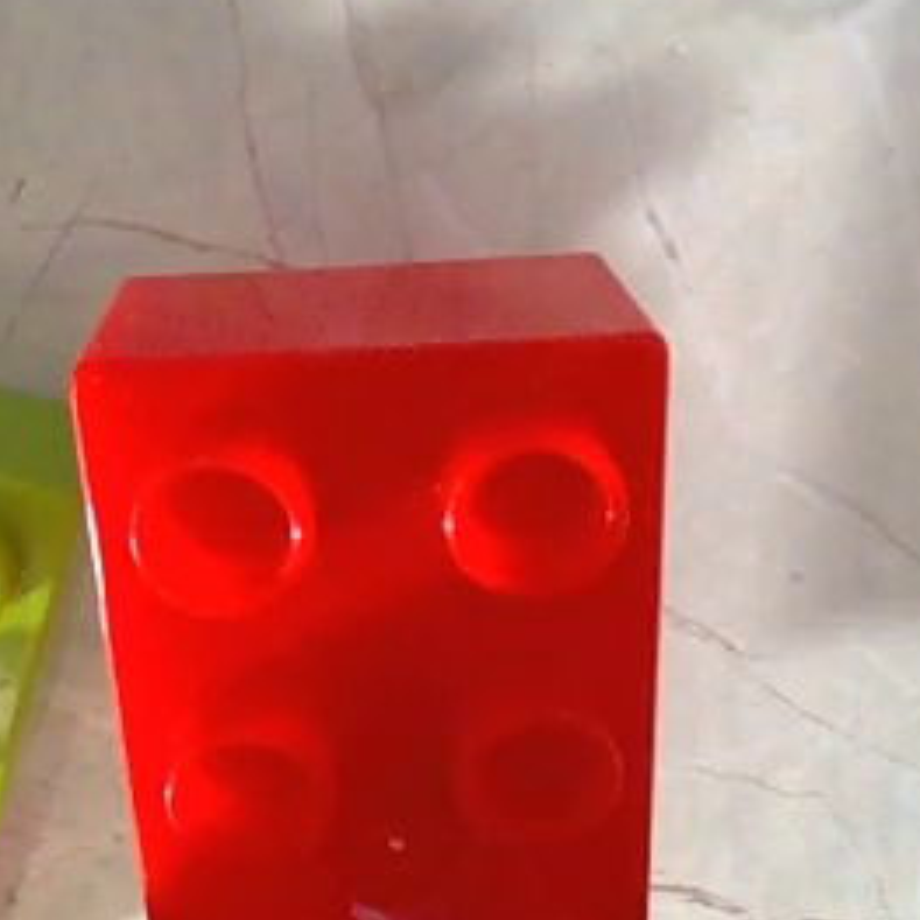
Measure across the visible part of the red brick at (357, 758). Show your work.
Actual span ≈ 3.0 cm
Endpoints: (127, 772), (651, 741)
Span in the image = √((651 − 127)² + (772 − 741)²) = 525 px
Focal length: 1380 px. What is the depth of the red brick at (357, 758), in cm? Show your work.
Depth = focal length × actual span / span in the image = 1380 × 3.0 / 525 = 7.9 cm
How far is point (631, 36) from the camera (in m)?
0.108
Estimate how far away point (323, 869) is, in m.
0.080
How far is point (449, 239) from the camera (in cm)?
11.3
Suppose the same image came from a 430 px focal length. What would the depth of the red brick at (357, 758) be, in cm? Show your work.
Depth = focal length × actual span / span in the image = 430 × 3.0 / 525 = 2.5 cm
